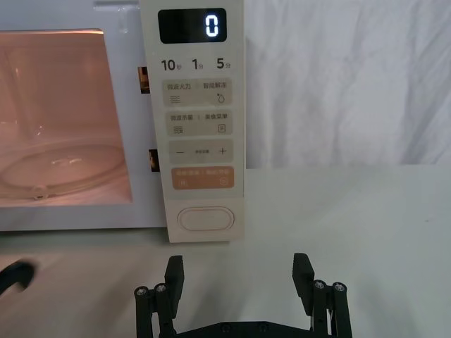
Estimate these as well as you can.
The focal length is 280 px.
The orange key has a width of 0.9 in.
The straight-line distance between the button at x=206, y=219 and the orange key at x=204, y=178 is 1.8 in.
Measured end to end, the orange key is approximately 2.3 in.
